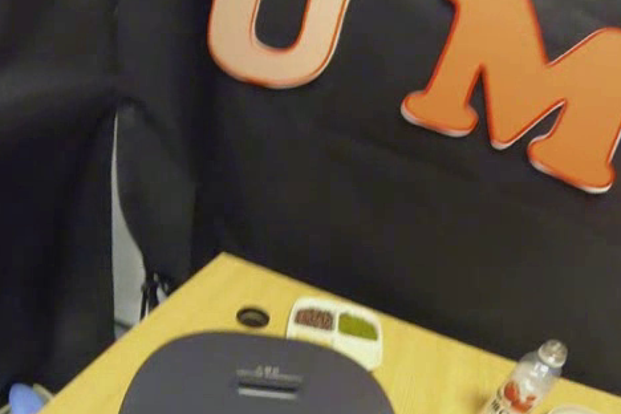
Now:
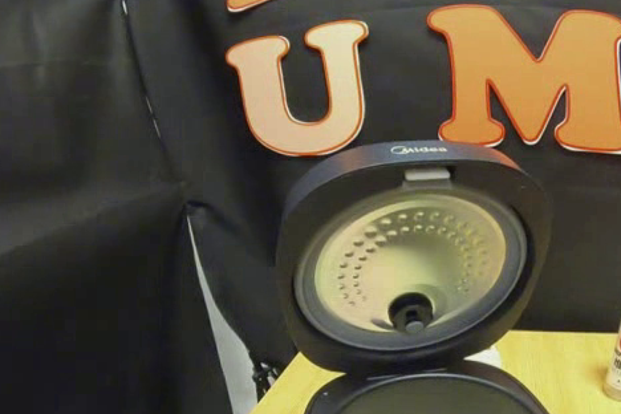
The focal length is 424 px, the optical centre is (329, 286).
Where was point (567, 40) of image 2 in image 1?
[592, 56]
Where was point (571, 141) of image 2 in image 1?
[543, 159]
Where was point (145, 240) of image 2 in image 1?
[66, 124]
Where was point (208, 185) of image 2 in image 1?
[149, 84]
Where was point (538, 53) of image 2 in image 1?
[551, 58]
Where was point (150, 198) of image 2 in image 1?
[83, 87]
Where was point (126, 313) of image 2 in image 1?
[24, 212]
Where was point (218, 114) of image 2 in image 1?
[183, 18]
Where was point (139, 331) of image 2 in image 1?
[34, 231]
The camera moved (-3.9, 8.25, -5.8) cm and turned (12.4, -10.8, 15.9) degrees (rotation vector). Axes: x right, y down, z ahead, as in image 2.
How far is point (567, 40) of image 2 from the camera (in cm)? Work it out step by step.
Same point in image 1: (592, 56)
Lens distortion: too large to triangulate
Estimated depth ~ 51.4 cm
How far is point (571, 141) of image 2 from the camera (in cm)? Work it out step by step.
Same point in image 1: (543, 159)
Lens distortion: too large to triangulate
Estimated depth ~ 59.7 cm
